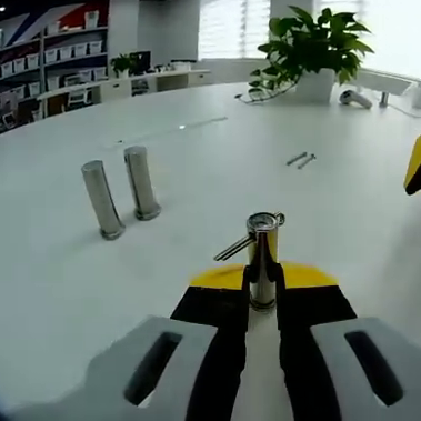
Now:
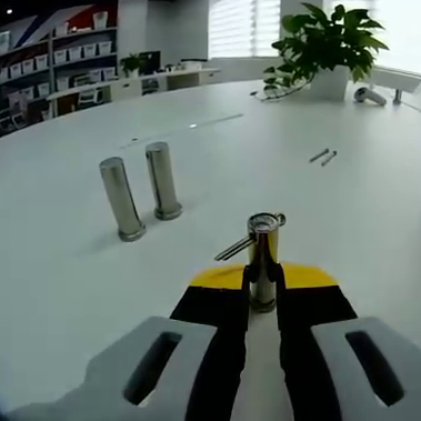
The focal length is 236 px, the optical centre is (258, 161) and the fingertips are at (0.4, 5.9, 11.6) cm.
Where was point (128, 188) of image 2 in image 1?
[108, 189]
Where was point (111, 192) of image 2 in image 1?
[93, 194]
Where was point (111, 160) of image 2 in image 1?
[93, 163]
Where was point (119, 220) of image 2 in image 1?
[100, 220]
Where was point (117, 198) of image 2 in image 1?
[98, 199]
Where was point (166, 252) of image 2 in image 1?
[143, 251]
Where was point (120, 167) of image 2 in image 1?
[100, 170]
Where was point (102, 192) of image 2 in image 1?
[84, 193]
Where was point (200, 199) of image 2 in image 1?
[178, 200]
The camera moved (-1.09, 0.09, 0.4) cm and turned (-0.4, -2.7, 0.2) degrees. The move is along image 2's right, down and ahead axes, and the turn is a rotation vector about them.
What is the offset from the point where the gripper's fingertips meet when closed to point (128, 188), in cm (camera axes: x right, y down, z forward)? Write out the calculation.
Match in image 1: (108, 189)
Lens distortion: too large to triangulate
Depth ≈ 16.0 cm
Right of the camera ≈ -9.9 cm
Down from the camera ≈ 2.1 cm
Offset = (right, down, depth) − fingertips = (-9.9, 2.1, 16.0) − (0.4, 5.9, 11.6) = (-10.3, -3.8, 4.4) cm
If I closed now, would that point be between the fingertips? no
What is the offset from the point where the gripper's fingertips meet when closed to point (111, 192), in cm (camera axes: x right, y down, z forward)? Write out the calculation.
Match in image 1: (93, 194)
Lens distortion: too large to triangulate
Depth ≈ 14.7 cm
Right of the camera ≈ -10.7 cm
Down from the camera ≈ 2.3 cm
Offset = (right, down, depth) − fingertips = (-10.7, 2.3, 14.7) − (0.4, 5.9, 11.6) = (-11.1, -3.6, 3.1) cm
If I closed now, would that point be between the fingertips? no
